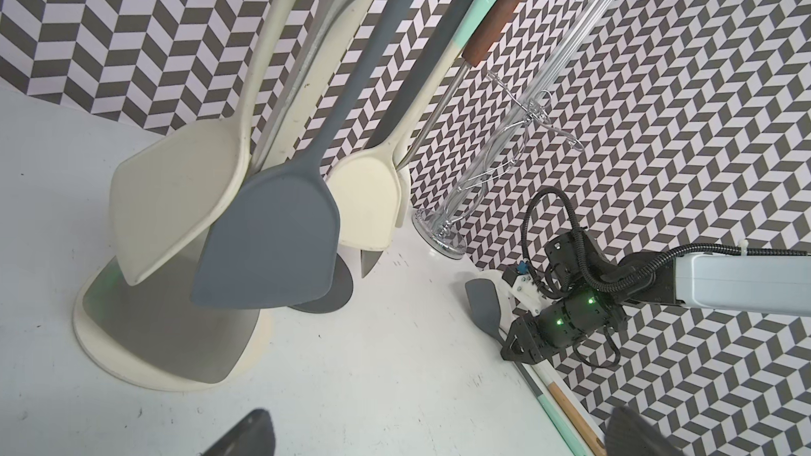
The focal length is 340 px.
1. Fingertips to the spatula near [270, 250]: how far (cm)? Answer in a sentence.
Right now, the spatula near [270, 250] is 17.4 cm from the gripper tips.
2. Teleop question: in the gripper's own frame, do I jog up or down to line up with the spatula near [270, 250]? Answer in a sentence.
In the gripper frame, the vertical direction toward the spatula near [270, 250] is down.
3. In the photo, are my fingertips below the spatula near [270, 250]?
Yes.
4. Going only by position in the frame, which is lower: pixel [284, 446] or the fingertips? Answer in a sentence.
In the frame, pixel [284, 446] appears lower than the fingertips.
